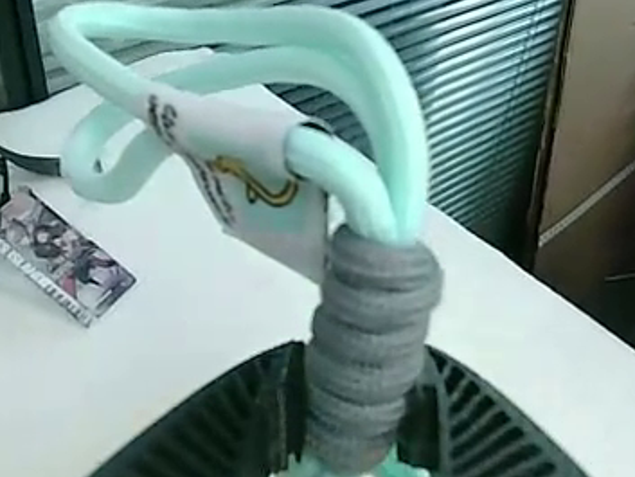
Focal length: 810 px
Query: If the photo were read like a map with north at the top, which of the small printed card seen at (42,243) or the white tag seen at (229,143) would be further north?
Result: the white tag
Query: If a zoomed-in crop is centered on the white tag seen at (229,143) and I want it on the small printed card seen at (42,243) instead, which way do I slide the crop, right or left?
Result: left
Query: Which is safer from a crop that removes the top part of the photo, the small printed card seen at (42,243) or the white tag seen at (229,143)?
Result: the small printed card
Query: In this photo, which way should my eyes move to go from the small printed card seen at (42,243) to the white tag seen at (229,143), right or left?
Result: right
